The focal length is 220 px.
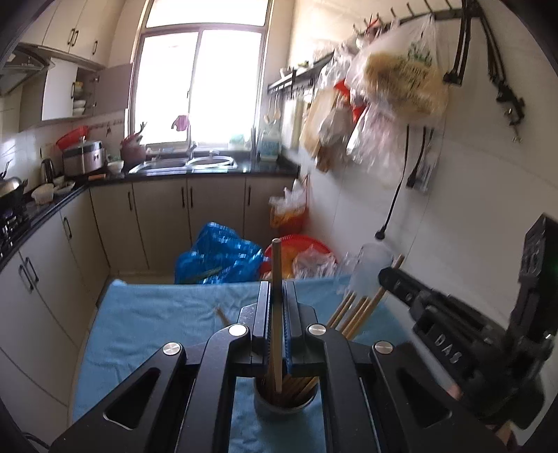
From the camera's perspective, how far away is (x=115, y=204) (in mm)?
1100

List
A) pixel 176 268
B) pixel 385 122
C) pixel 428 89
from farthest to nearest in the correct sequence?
pixel 176 268 → pixel 385 122 → pixel 428 89

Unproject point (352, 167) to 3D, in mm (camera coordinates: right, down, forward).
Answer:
(309, -266, 814)

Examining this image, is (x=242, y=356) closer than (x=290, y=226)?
Yes

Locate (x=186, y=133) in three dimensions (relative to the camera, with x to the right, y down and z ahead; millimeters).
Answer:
(-784, -851, 1590)

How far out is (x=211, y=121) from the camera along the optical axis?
62.93 inches

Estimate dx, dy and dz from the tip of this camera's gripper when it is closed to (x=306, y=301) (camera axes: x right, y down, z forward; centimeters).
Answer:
(6.9, 13.2, 36.3)

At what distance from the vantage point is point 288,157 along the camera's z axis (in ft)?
4.970

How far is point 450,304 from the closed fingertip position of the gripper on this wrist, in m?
0.155

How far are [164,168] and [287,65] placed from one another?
4.200 ft

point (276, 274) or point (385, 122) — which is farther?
point (385, 122)

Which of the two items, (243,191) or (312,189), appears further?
(243,191)

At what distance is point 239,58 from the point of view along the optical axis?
4.526ft

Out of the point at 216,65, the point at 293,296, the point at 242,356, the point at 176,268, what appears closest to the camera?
the point at 242,356

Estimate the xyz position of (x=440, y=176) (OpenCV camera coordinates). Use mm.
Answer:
(431, -148, 429)

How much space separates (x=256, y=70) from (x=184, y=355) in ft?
6.655

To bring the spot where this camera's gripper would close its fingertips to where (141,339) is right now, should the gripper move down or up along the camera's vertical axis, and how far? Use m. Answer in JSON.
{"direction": "down", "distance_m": 0.178}

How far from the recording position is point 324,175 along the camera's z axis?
1.050 metres

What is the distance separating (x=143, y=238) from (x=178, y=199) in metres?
0.393

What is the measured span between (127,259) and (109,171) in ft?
2.164

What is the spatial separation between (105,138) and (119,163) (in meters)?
0.485

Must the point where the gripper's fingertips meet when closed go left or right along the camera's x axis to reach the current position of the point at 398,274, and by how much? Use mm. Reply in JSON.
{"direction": "right", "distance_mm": 99}

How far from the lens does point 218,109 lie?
5.137 feet

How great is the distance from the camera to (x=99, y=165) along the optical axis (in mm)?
1037

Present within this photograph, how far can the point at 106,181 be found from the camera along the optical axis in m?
1.018

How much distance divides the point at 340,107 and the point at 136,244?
147.7 centimetres

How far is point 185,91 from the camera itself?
1.406 meters
